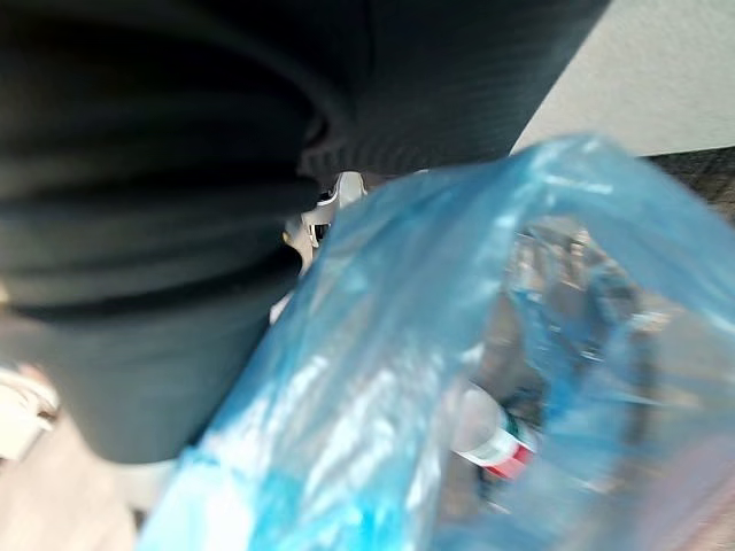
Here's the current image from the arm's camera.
pixel (182, 122) camera range (mm): 40
far object pixel (400, 338) vs pixel (333, 75): pixel (400, 338)
pixel (488, 173) depth value (mm): 110
est. distance pixel (157, 129) to pixel (333, 139) (mm): 38
pixel (314, 172) camera range (mm): 82
pixel (182, 122) to pixel (400, 338) dist (mm): 71
pixel (333, 75) ↔ pixel (488, 173) distance (mm): 71
